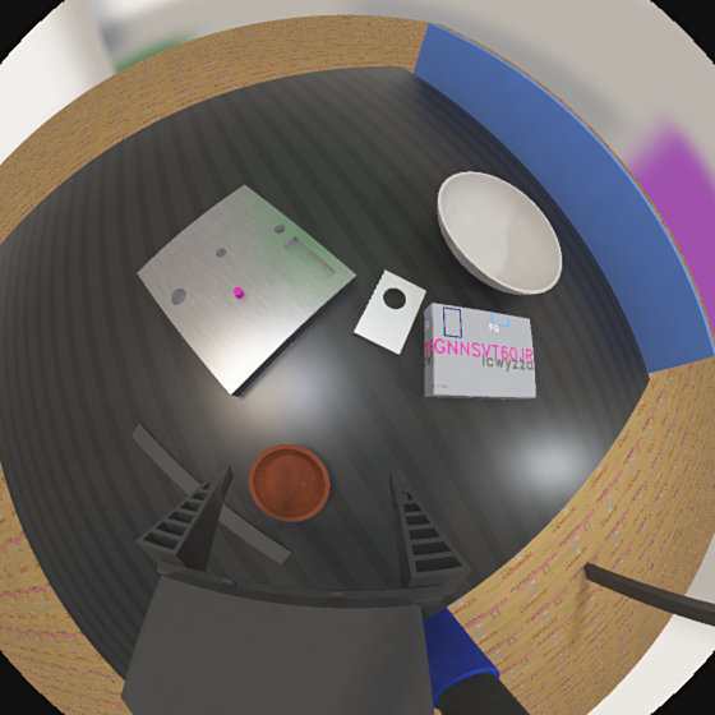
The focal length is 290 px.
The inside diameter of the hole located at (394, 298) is 2cm.
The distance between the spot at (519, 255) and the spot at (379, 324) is 19cm.
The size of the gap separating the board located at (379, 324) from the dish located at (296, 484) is 10cm.
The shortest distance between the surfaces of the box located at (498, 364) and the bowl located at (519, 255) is 2cm.
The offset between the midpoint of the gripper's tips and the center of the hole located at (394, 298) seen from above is 14cm.
